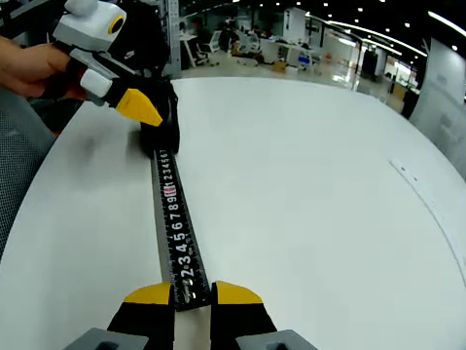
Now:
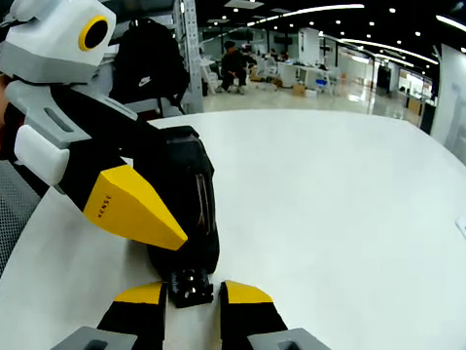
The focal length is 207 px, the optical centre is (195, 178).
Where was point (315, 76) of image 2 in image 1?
[298, 54]
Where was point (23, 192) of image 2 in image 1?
[42, 134]
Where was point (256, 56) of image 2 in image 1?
[239, 31]
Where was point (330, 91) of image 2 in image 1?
[311, 69]
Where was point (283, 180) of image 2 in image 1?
[231, 119]
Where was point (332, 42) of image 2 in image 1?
[318, 23]
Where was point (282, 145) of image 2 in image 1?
[237, 100]
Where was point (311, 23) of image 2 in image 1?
[298, 4]
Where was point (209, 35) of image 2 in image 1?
[193, 10]
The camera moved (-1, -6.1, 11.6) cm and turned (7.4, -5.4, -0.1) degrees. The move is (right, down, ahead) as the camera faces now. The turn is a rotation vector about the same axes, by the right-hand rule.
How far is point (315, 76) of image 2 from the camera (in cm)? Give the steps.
Same point in image 1: (298, 54)
Lens distortion: too large to triangulate
Estimated depth ≈ 366.3 cm
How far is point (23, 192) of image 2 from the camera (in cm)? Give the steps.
Same point in image 1: (42, 134)
Lens distortion: too large to triangulate
Estimated depth ≈ 22.1 cm
